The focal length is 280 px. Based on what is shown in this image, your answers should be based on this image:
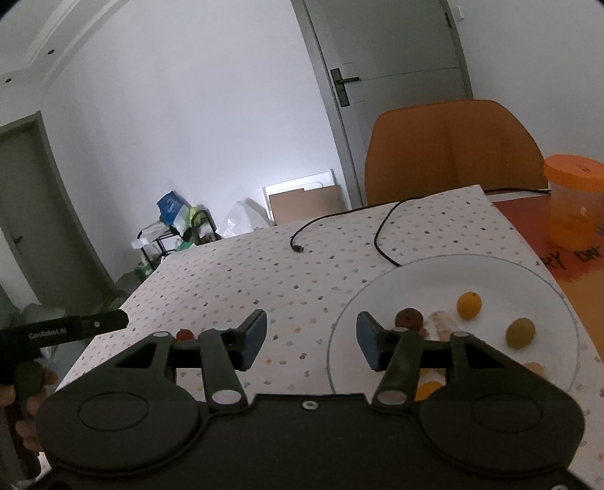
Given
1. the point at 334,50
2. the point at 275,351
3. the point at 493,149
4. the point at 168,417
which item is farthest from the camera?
the point at 334,50

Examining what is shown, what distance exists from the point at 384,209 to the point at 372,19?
1.386 m

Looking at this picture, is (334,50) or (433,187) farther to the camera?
(334,50)

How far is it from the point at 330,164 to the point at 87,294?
8.003ft

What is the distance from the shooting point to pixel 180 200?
185.6 cm

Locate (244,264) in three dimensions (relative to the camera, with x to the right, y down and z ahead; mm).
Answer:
(-112, 23, 462)

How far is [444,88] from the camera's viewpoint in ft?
4.202

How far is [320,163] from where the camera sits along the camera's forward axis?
5.420 feet

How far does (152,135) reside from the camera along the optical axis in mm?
1672

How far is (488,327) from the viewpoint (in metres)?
0.208

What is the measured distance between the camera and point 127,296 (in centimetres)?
211.9

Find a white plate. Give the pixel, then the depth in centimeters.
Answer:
[423,275], 26.5 centimeters

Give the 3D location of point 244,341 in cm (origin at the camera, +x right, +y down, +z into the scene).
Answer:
(-2.6, 3.6, 10.6)

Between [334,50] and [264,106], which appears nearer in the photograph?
[334,50]

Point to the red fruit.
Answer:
(185, 334)

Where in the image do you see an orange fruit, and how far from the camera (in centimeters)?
(469, 304), 22.0 centimeters

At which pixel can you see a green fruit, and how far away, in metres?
[520,333], 0.173 metres

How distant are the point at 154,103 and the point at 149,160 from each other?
0.438 metres

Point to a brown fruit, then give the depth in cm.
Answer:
(409, 319), 22.8 cm

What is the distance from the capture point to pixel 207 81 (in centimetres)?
145.2

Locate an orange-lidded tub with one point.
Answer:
(576,200)

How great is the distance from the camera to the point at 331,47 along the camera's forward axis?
49.90 inches

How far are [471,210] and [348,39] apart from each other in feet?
4.532
